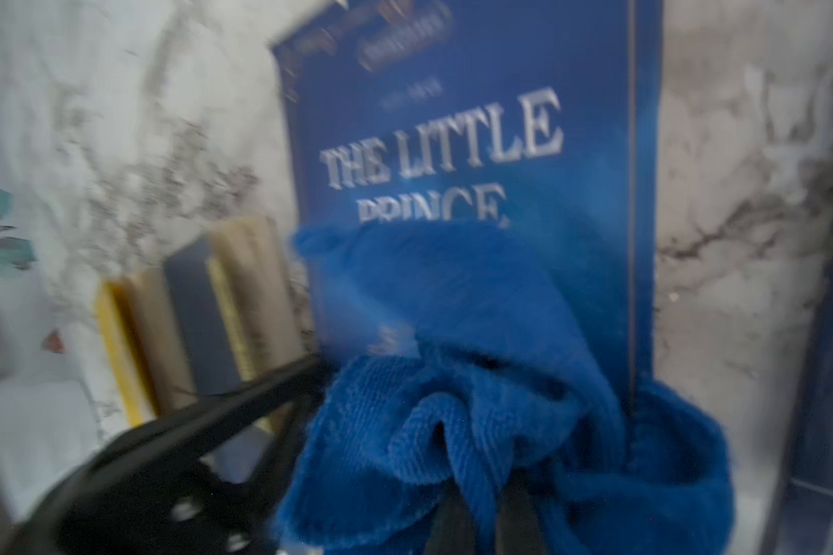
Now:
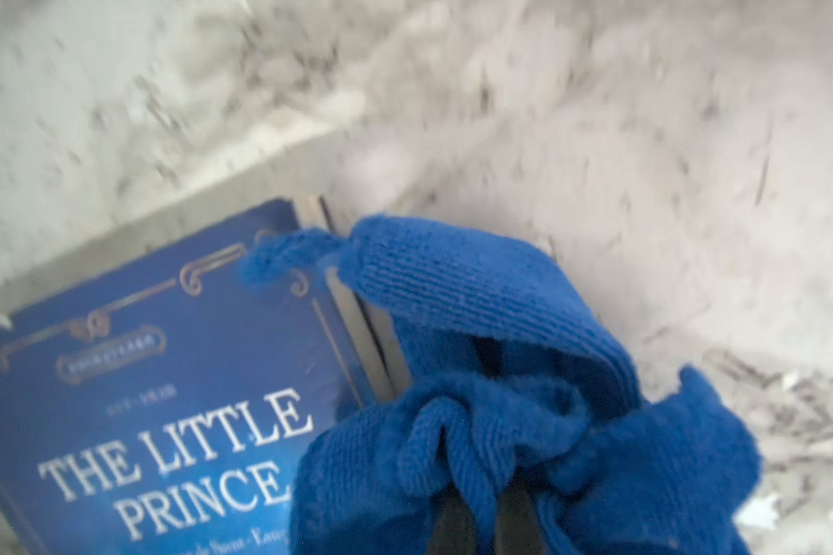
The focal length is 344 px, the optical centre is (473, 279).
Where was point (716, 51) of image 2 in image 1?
out of view
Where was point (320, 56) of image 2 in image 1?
out of view
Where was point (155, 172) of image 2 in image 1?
out of view
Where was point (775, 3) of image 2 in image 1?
out of view
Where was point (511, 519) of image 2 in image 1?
on the gripper
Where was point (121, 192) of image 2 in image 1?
out of view
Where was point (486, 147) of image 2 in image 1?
out of view
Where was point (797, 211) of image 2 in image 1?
out of view
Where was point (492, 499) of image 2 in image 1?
on the gripper
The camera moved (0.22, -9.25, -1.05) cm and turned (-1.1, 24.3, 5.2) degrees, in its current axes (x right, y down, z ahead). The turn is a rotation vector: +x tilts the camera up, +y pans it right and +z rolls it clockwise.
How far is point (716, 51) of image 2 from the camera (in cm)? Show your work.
Match in image 1: out of view, so can't triangulate
Estimated depth ≈ 8.3 cm
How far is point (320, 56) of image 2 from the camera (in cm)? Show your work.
Match in image 1: out of view, so can't triangulate
Estimated depth ≈ 9.0 cm
